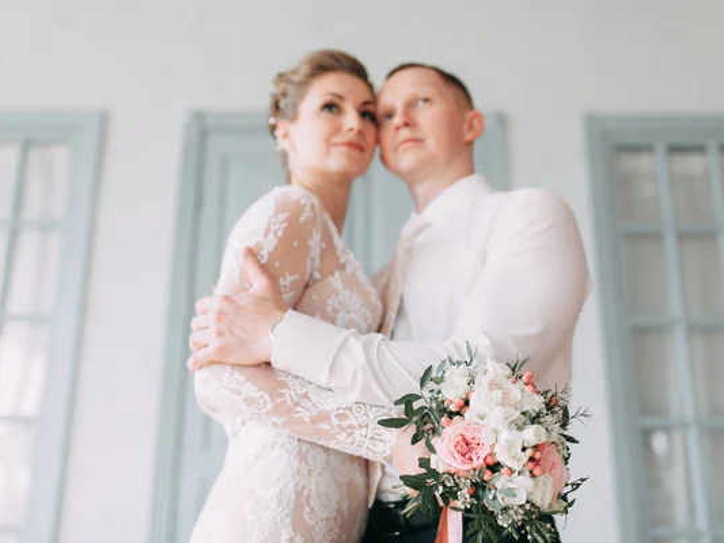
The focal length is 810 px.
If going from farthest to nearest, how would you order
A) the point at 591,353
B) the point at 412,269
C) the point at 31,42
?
1. the point at 31,42
2. the point at 591,353
3. the point at 412,269

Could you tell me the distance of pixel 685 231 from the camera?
11.4 feet

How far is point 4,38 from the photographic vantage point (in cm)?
388

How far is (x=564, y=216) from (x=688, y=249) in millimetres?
2140

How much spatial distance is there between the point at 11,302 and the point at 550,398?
291cm

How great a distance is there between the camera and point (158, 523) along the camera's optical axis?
123 inches

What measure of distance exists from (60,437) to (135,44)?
5.99 feet

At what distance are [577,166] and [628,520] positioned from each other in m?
1.49

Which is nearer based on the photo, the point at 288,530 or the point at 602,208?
the point at 288,530

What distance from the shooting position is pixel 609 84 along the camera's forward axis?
12.1 feet

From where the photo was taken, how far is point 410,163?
1940 mm

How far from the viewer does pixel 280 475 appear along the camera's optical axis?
57.6 inches

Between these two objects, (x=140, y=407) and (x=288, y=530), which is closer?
(x=288, y=530)

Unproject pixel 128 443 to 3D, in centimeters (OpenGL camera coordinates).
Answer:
(-93, -69, -326)

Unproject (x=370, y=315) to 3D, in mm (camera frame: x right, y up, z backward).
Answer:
(17, -93, -1707)

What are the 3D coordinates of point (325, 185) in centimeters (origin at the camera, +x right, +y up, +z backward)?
(-9, 20, -190)

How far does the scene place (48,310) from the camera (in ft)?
11.5

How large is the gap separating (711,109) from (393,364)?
111 inches

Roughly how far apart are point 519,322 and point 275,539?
1.89 ft

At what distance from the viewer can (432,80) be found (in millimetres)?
1988

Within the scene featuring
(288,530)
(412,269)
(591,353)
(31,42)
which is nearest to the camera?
(288,530)

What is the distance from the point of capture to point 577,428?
3.15 metres
